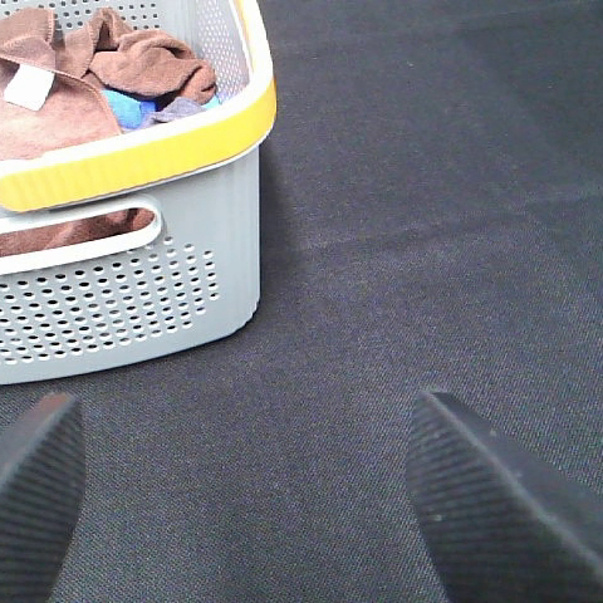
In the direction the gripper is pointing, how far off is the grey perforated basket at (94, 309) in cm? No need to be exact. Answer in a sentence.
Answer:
For the fingertips to be even with the grey perforated basket at (94, 309), the arm must advance 24cm.
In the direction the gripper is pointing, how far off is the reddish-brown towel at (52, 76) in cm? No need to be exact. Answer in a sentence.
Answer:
For the fingertips to be even with the reddish-brown towel at (52, 76), the arm must advance 39cm.
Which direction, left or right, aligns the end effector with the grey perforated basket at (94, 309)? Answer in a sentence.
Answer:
The grey perforated basket at (94, 309) is positioned to the gripper's left.
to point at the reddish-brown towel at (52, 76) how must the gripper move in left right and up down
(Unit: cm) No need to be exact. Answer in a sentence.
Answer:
To face the reddish-brown towel at (52, 76) head-on, the hand should translate 14cm to the left and 5cm up.
